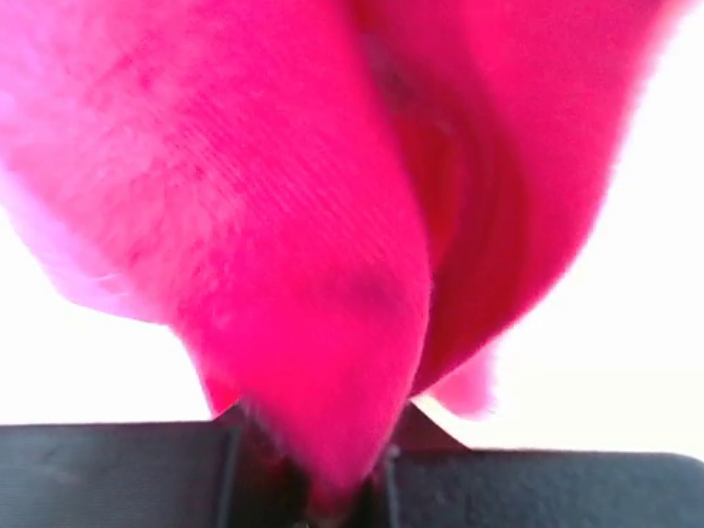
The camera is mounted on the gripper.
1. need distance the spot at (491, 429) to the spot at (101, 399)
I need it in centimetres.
approximately 20.2 centimeters
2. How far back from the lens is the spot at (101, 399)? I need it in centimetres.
approximately 29.2 centimeters
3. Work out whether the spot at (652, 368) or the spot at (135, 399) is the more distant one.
the spot at (135, 399)
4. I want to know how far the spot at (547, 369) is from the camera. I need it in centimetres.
approximately 24.9 centimeters
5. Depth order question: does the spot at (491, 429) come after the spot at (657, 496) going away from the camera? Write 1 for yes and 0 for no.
1
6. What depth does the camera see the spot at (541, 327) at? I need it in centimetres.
approximately 25.6 centimeters
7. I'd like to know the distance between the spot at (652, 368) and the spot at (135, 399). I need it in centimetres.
approximately 25.0 centimeters
